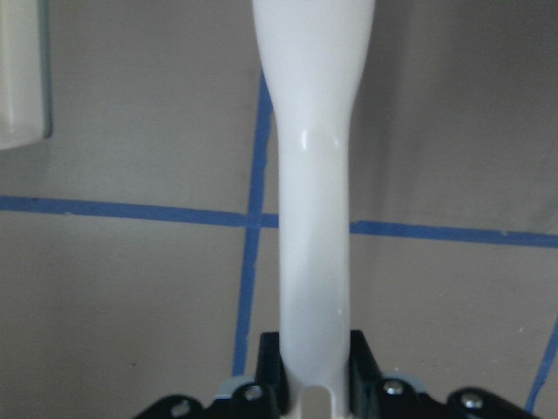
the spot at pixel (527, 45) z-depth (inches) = 9.6
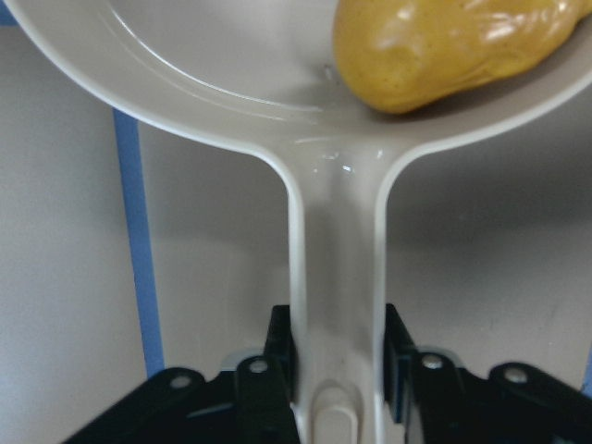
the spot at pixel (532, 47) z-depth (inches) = 5.2
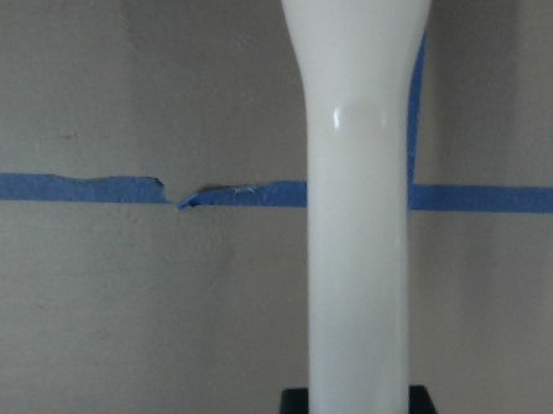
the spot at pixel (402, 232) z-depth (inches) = 5.4
